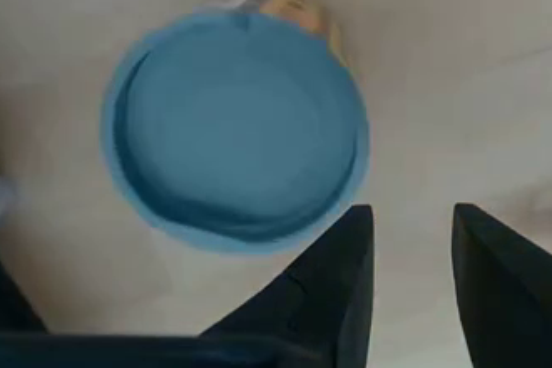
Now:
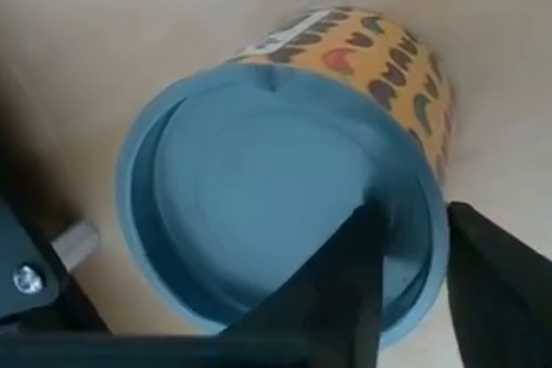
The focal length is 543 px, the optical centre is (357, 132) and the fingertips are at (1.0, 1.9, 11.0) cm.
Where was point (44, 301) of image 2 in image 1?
out of view
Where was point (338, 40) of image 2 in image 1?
[282, 2]
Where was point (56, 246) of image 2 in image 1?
out of view
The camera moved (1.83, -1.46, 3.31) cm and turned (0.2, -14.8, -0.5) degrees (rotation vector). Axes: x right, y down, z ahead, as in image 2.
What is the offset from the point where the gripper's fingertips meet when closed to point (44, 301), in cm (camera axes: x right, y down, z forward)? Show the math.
In image 1: out of view, so can't triangulate
Depth ≈ 16.0 cm
Right of the camera = (x − centre x) × depth / focal length = (44 − 357) × 16.0 / 543 = -9.2 cm
Down from the camera = (y − centre y) × depth / focal length = (301 − 132) × 16.0 / 543 = 5.0 cm
From the fingertips = (right, down, depth) − fingertips = (-9.2, 5.0, 16.0) − (1.0, 1.9, 11.0) = (-10.2, 3.1, 5.0) cm
Would closing now pinch that exact spot? no
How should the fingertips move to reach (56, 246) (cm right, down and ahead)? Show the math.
In image 1: out of view, so can't triangulate
Depth ≈ 17.1 cm
Right of the camera = (x − centre x) × depth / focal length = (56 − 357) × 17.1 / 543 = -9.5 cm
Down from the camera = (y − centre y) × depth / focal length = (246 − 132) × 17.1 / 543 = 3.6 cm
From the fingertips = (right, down, depth) − fingertips = (-9.5, 3.6, 17.1) − (1.0, 1.9, 11.0) = (-10.5, 1.7, 6.1) cm
Would closing now pinch that exact spot? no
